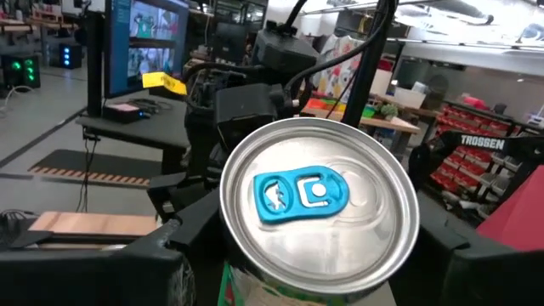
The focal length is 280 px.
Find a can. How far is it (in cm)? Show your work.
Position in the image: (320, 211)
Edge pixels: (221, 211), (418, 211)
Size in pixels = 418 − 221 = 197 px
Actual size ≈ 5.6 cm
Distance = focal length × actual size ÷ size in pixels = 280 × 5.6 ÷ 197 = 8.0 cm
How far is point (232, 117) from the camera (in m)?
0.201
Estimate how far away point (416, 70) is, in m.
4.811
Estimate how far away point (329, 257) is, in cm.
7.2
